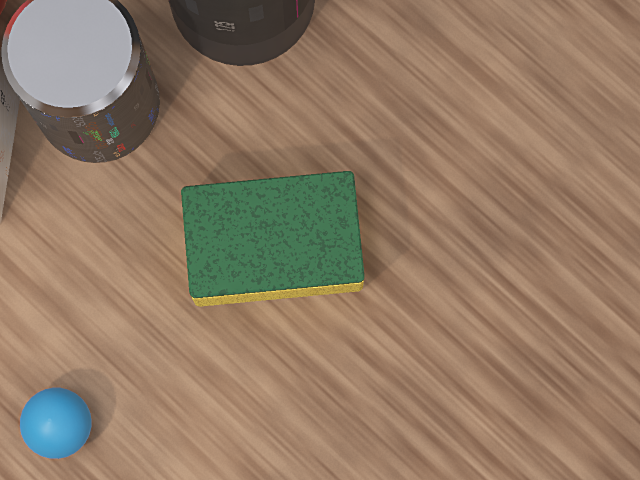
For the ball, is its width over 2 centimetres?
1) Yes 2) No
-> 1) Yes
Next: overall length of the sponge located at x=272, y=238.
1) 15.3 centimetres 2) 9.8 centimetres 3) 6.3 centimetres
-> 2) 9.8 centimetres
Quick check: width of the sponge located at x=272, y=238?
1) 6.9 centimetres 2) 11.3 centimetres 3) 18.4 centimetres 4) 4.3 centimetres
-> 1) 6.9 centimetres
